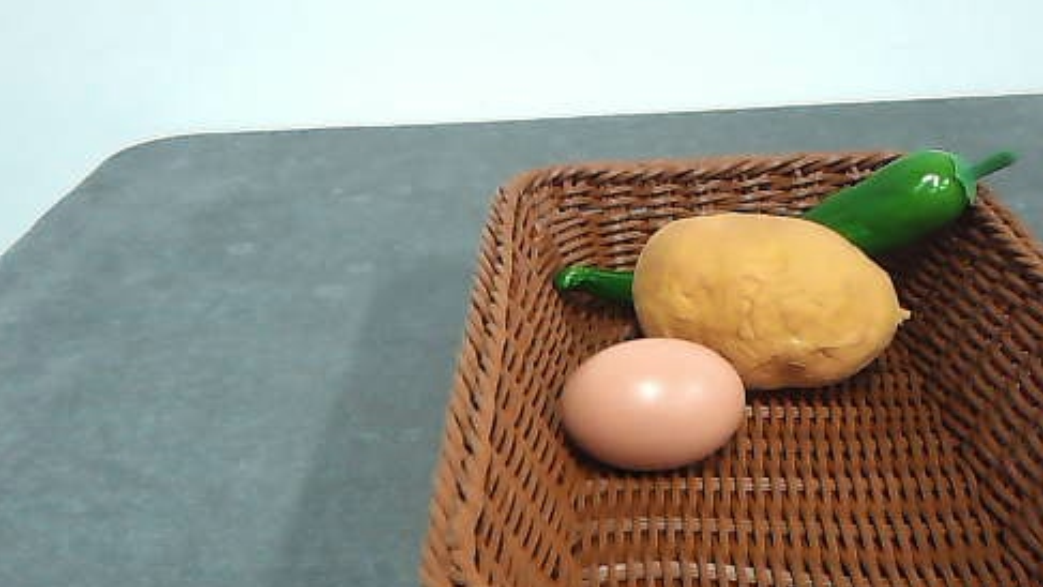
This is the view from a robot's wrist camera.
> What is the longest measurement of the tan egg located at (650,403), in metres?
close to 0.06 m
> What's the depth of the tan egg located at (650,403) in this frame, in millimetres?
That's 303 mm.
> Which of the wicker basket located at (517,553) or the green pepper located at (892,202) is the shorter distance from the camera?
The wicker basket is closer to the camera.
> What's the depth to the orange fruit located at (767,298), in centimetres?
Estimated at 33 cm.
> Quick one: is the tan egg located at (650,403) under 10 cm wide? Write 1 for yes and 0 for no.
1
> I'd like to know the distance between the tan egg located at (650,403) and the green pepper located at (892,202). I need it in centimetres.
Approximately 14 cm.
